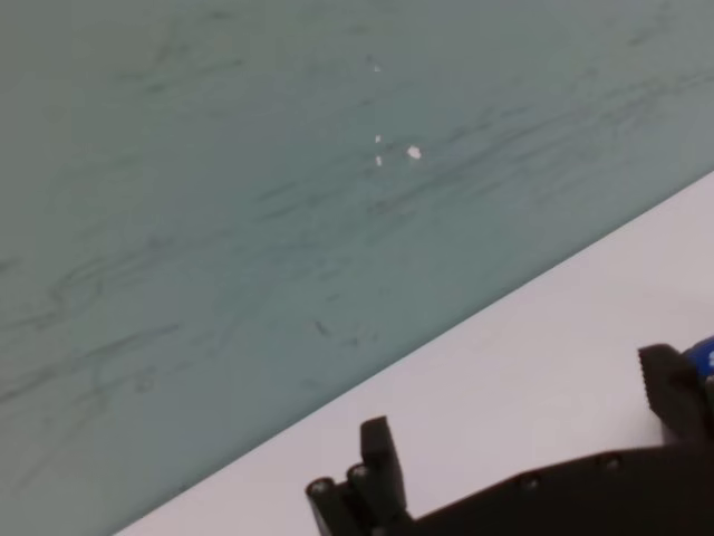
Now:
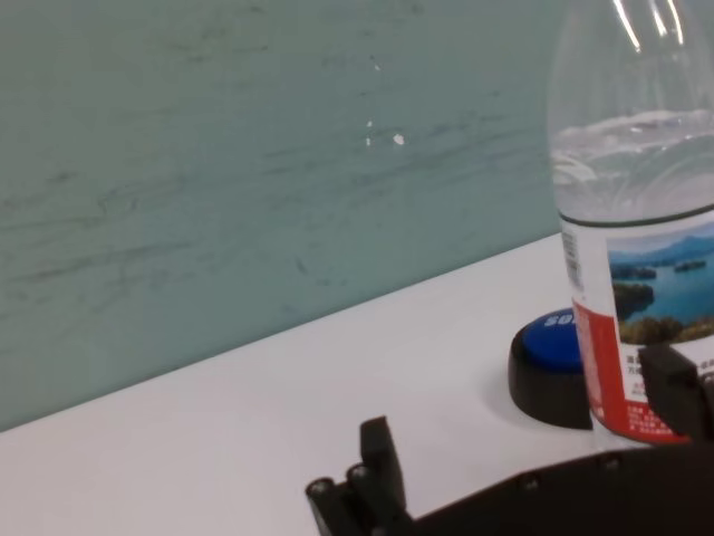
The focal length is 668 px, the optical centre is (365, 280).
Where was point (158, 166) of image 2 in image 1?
[124, 233]
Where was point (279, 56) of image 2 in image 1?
[256, 71]
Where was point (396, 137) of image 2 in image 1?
[411, 150]
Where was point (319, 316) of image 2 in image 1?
[352, 385]
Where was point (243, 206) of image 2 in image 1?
[239, 265]
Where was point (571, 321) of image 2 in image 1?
out of view
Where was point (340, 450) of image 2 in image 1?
out of view
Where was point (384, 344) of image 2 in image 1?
[452, 411]
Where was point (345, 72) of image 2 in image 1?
[339, 79]
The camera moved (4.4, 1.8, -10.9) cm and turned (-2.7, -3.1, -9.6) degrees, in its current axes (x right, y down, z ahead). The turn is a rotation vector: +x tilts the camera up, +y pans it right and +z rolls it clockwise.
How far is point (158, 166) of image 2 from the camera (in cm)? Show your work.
In image 1: (124, 233)
Lens distortion: small
Corrected for the turn = (124, 233) rotated by (2.7, 3.1, 9.6) degrees = (176, 166)
Parallax in x = 176 - 158 = 18 px
Pixels from centre = 176 - 365 = -189 px
Depth = (focal length × move right - pixels from centre × move ahead) / parallax = (668 × 4.4 - (-189) × (-10.9)) / 18 = (2939.2 - 2060.1) / 18 = 879.1 / 18 = 48.8 cm
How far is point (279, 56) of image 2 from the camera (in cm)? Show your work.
In image 1: (256, 71)
Lens distortion: small
Corrected for the turn = (256, 71) rotated by (2.7, 3.1, 9.6) degrees = (330, 25)
Parallax in x = 330 - 279 = 51 px
Pixels from centre = 330 - 365 = -35 px
Depth = (focal length × move right - pixels from centre × move ahead) / parallax = (668 × 4.4 - (-35) × (-10.9)) / 51 = (2939.2 - 381.5) / 51 = 2557.7 / 51 = 50.2 cm
